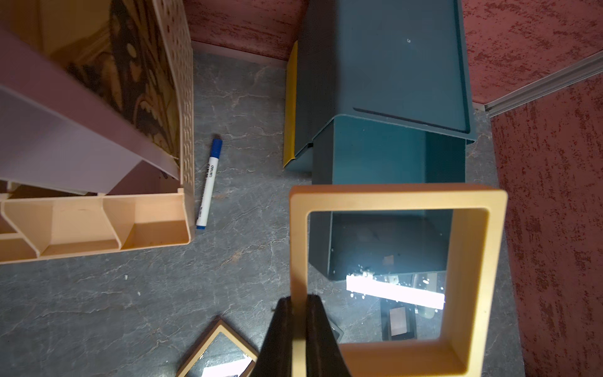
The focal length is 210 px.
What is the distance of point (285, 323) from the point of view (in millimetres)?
76

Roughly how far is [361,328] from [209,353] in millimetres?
275

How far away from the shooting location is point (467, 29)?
1.312 ft

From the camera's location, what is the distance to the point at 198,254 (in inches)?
13.60

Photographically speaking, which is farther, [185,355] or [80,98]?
[185,355]

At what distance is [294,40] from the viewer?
0.420m

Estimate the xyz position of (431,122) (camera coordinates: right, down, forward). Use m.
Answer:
(0.148, -0.068, 0.236)

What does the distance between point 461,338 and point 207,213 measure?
337mm

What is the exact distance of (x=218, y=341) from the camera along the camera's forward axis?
1.108 ft

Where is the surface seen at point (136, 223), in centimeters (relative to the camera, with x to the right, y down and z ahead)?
(-24.5, 5.1, 31.7)

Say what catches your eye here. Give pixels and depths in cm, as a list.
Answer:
- mustard brooch box [398,198]: 8.2 cm

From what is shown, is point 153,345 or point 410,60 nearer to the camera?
point 410,60

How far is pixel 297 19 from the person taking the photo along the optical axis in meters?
0.373

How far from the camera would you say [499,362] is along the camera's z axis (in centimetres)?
51.5

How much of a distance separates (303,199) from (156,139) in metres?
0.201

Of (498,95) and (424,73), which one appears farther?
(498,95)

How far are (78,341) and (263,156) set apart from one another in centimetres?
36.0

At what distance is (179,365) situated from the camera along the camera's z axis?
31.8 centimetres
